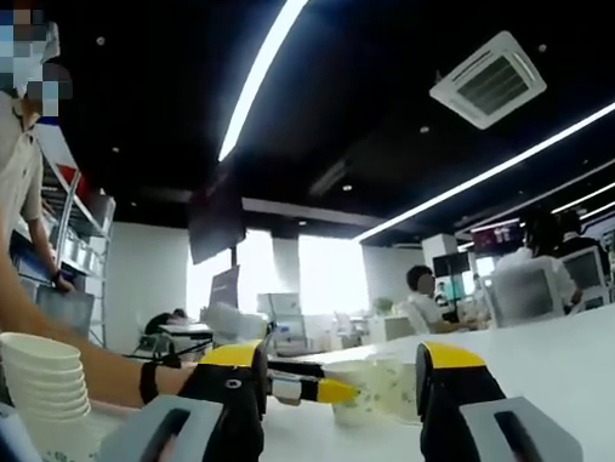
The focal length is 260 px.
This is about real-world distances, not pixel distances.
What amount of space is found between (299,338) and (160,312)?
2731 millimetres

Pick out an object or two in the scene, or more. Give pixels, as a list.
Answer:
- desk (591, 359)

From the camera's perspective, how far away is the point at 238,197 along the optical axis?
0.889m

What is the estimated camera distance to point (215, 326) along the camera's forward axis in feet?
0.957

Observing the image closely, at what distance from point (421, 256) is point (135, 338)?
23.684 feet

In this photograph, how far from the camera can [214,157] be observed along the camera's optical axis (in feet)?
10.296

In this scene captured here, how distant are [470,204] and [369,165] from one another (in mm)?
2702

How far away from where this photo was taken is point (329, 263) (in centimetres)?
578.8

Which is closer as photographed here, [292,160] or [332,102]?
[332,102]

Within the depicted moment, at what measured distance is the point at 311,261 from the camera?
18.540 feet

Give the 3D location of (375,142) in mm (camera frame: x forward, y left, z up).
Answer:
(3001, -830, 1111)

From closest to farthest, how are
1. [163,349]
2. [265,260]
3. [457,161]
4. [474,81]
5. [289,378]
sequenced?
[289,378]
[474,81]
[163,349]
[457,161]
[265,260]

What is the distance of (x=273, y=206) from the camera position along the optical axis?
450.2cm

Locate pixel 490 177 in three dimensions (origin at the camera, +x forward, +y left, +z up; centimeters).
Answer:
(354.3, -312.0, 93.0)

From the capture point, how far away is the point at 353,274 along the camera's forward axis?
5892mm

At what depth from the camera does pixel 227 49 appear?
1.711m

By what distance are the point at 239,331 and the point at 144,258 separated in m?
5.044

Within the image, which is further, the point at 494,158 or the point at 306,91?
the point at 494,158
